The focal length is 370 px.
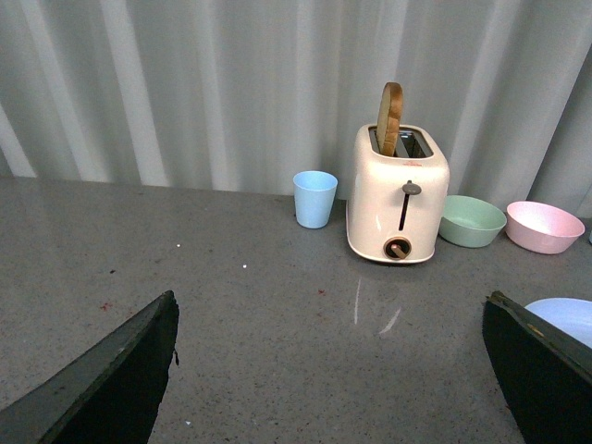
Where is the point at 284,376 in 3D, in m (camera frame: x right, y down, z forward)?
(-0.012, 0.162, 0.402)

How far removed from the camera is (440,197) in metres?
0.508

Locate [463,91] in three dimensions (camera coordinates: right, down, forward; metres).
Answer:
(0.293, -0.238, 0.639)

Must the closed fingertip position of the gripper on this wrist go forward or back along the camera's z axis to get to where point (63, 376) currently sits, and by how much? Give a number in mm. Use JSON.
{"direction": "back", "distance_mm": 36}

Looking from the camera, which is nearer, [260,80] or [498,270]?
[498,270]

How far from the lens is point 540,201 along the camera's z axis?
74.0cm

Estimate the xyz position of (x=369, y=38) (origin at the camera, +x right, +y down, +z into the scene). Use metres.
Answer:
(0.124, -0.319, 0.618)

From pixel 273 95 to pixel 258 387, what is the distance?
507 mm

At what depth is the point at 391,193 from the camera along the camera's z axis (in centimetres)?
50.3

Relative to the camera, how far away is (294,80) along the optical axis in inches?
25.37

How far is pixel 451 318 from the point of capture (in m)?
0.487

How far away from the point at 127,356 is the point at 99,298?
0.488m

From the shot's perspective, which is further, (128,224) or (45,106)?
(45,106)

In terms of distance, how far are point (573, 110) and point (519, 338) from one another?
0.737m

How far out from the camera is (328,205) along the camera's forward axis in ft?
2.110

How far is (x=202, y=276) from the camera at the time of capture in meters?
0.542

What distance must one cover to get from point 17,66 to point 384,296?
784 millimetres

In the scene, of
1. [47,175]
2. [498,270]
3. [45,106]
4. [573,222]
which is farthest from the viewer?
[47,175]

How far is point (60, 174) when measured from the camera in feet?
2.702

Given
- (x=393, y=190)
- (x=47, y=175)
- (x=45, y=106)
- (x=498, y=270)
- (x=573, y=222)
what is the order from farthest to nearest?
(x=47, y=175), (x=45, y=106), (x=573, y=222), (x=498, y=270), (x=393, y=190)

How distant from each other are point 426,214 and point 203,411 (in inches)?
14.68

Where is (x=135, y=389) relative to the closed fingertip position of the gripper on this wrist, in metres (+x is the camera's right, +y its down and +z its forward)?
(-0.042, 0.013, -0.025)

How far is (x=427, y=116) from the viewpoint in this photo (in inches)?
27.50

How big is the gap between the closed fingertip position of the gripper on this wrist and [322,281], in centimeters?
44.4

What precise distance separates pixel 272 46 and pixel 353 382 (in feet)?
1.793

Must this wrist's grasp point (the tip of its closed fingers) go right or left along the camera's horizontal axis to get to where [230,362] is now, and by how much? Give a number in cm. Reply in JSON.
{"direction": "left", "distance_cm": 8.2}
